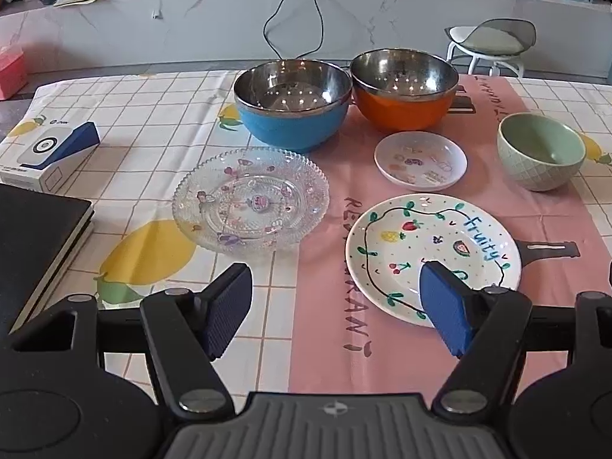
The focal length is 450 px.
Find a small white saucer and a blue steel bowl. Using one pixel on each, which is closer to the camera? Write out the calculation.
Small white saucer: pixel (420, 159), depth ≈ 47.0 cm
Blue steel bowl: pixel (294, 113), depth ≈ 41.9 cm
Comparison: 41.9 < 47.0
Answer: blue steel bowl
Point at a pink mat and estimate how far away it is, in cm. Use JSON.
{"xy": [333, 334], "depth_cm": 30.5}
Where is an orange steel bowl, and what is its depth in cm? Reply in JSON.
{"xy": [404, 98], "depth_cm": 44.8}
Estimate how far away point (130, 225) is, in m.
0.39
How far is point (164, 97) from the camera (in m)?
0.58
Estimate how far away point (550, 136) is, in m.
0.45
